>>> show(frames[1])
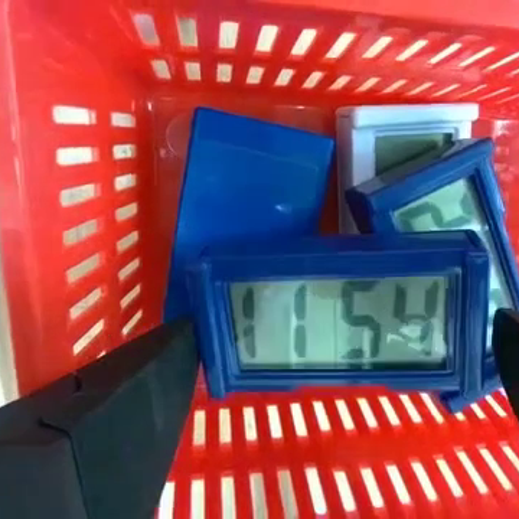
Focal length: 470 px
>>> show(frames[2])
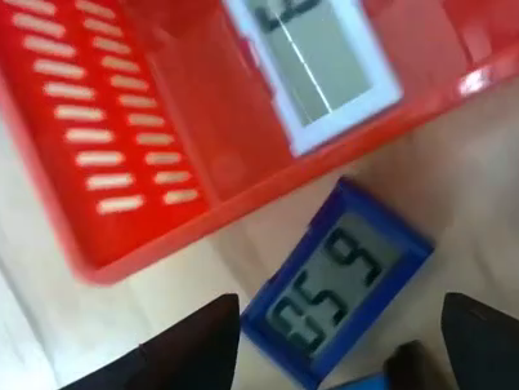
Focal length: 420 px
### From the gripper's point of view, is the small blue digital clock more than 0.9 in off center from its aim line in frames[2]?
no

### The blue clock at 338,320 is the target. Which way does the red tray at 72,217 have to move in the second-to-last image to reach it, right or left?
right

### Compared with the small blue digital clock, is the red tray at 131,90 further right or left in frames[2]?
left

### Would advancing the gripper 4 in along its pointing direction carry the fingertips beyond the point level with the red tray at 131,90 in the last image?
yes

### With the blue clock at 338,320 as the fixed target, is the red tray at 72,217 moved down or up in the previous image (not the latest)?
down

